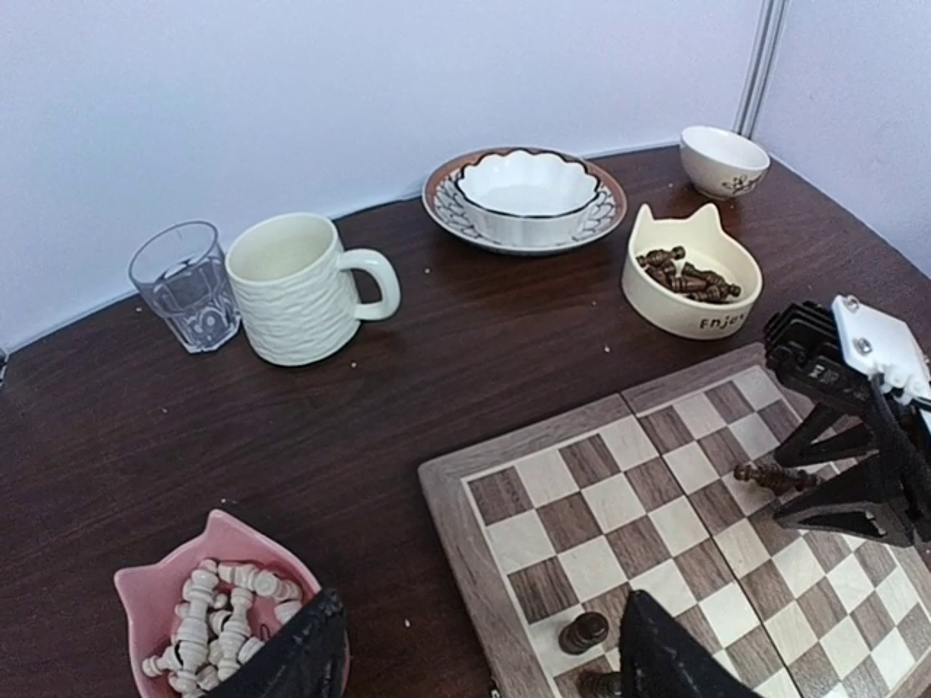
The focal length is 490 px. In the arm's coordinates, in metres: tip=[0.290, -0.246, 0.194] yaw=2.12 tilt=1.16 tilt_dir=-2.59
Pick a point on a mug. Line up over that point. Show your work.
Mug: at (280, 297)
Where the gripper would land: (482, 686)
Offset right in the image ~ -0.143 m
Offset up in the image ~ 0.227 m
Image right, in the arm's axes = (cos(yaw), sin(yaw)) = (cos(2.12), sin(2.12)) = (-0.522, 0.853)
Image up, in the arm's axes = (-sin(yaw), cos(yaw)) = (-0.853, -0.522)
Move = offset right * image right + offset up * image up = -0.143 * (-0.522, 0.853) + 0.227 * (-0.853, -0.522) = (-0.119, -0.240) m
Goal = tip + move = (0.290, -0.246) + (-0.119, -0.240) = (0.171, -0.486) m
Distance to move = sqrt((-0.119)**2 + (-0.240)**2) = 0.268 m
Already lined up (within 0.02 m)? 0.268 >= 0.02, so no
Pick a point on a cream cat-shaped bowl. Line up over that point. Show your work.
Cream cat-shaped bowl: at (713, 250)
Where the gripper would land: (482, 686)
Offset right in the image ~ 0.225 m
Offset up in the image ~ 0.354 m
Image right, in the arm's axes = (cos(yaw), sin(yaw)) = (cos(2.12), sin(2.12)) = (-0.522, 0.853)
Image up, in the arm's axes = (-sin(yaw), cos(yaw)) = (-0.853, -0.522)
Move = offset right * image right + offset up * image up = 0.225 * (-0.522, 0.853) + 0.354 * (-0.853, -0.522) = (-0.419, 0.007) m
Goal = tip + move = (0.290, -0.246) + (-0.419, 0.007) = (-0.129, -0.239) m
Distance to move = sqrt((-0.419)**2 + 0.007**2) = 0.419 m
Already lined up (within 0.02 m)? 0.419 >= 0.02, so no
